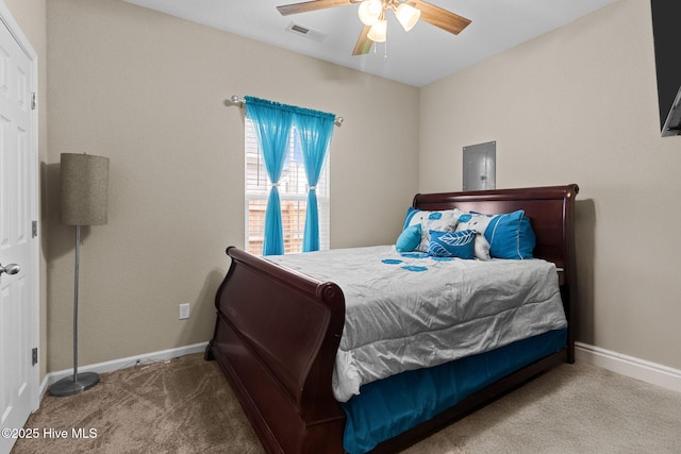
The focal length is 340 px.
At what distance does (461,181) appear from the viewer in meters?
3.75

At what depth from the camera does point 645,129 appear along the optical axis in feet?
7.89

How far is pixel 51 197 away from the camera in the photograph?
90.4 inches

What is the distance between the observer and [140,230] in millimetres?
2625

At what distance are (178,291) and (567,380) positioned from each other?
2.96 meters

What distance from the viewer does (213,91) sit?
2.90m

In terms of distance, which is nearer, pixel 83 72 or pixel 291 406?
pixel 291 406

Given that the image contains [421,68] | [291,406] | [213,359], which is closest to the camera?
[291,406]

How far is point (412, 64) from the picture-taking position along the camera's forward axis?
3572 mm

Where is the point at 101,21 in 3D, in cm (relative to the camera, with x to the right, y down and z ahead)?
(-171, -147, 246)

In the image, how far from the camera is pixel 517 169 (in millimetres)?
3221

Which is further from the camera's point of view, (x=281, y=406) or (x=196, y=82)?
(x=196, y=82)

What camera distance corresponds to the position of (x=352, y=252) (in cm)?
303

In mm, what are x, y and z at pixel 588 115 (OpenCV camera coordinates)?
(1955, -879, 2703)

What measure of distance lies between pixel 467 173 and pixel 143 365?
3.45 metres

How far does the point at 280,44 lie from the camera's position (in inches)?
125

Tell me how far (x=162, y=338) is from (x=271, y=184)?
5.11ft

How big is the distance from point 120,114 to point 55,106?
0.37m

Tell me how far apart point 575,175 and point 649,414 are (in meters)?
1.71

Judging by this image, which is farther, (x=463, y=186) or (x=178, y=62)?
(x=463, y=186)

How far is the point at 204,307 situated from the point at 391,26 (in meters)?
2.83

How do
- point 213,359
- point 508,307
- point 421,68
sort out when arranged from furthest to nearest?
point 421,68, point 213,359, point 508,307

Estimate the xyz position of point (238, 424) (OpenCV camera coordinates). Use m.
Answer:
(-0.54, 1.06, 1.84)
